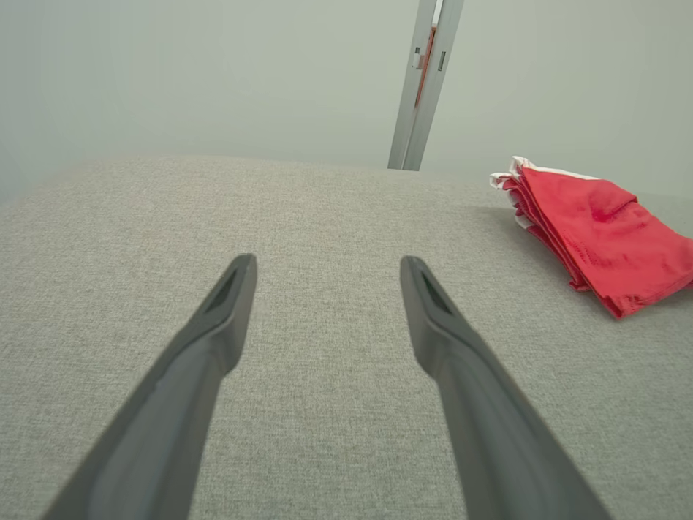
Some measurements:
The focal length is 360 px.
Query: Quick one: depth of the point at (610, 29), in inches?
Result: That's 27.3 inches.
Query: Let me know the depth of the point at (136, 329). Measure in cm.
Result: The point at (136, 329) sits about 21.8 centimeters away.
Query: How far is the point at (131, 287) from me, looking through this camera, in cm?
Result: It's roughly 24.5 centimeters from the lens.
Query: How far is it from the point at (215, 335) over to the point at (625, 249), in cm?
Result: About 35.3 centimeters.
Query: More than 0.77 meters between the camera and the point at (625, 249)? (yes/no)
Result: No
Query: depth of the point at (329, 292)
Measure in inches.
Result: The camera is 10.4 inches from the point at (329, 292).
